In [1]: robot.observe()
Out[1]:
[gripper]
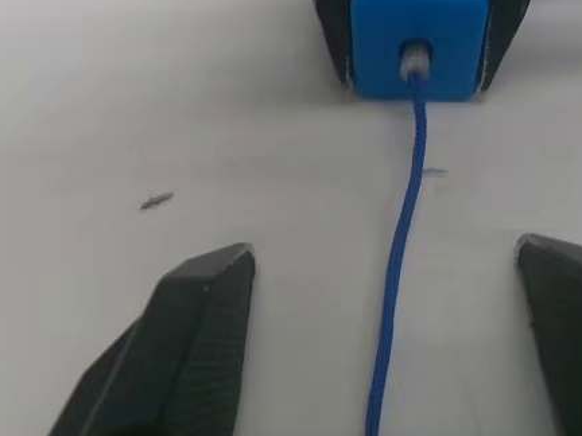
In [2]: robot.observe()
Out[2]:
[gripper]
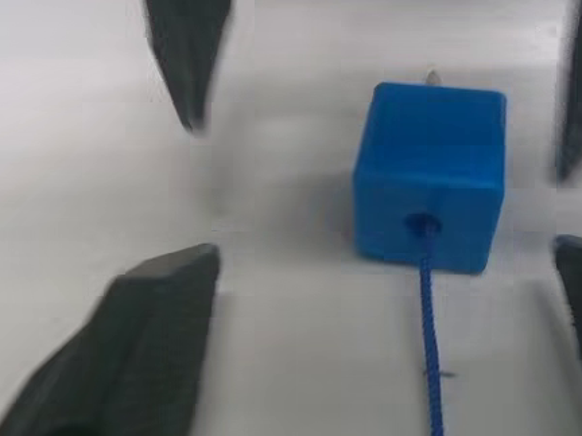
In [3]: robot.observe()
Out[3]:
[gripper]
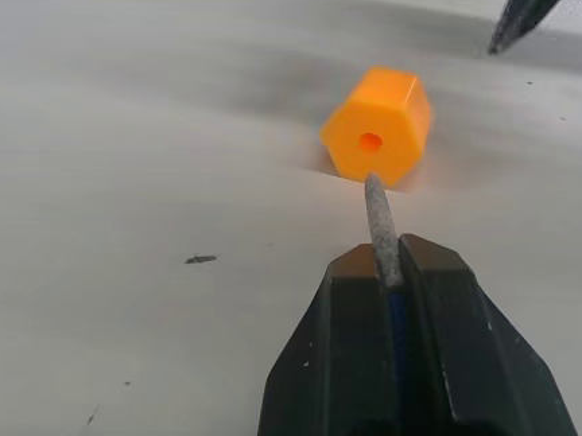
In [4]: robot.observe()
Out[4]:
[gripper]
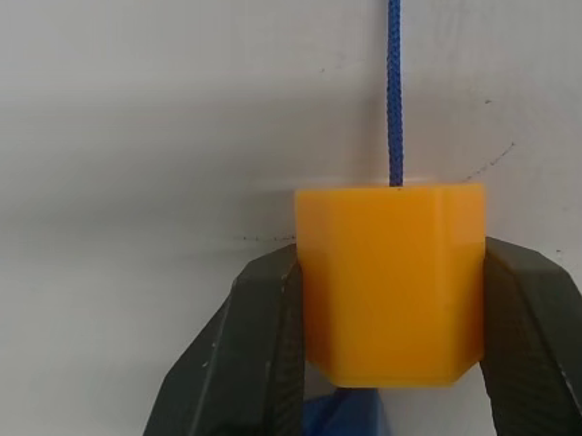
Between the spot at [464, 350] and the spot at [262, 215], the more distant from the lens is the spot at [262, 215].
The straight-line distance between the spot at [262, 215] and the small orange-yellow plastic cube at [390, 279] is 39 mm.
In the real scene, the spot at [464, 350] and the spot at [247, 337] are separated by 36 mm, point to point.
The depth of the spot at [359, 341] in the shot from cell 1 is 98 mm.
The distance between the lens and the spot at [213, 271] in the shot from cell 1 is 79 mm.
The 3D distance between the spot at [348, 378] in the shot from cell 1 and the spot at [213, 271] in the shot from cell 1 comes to 34 mm.
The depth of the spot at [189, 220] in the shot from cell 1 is 109 mm.
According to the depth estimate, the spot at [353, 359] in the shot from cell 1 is 96 mm from the camera.
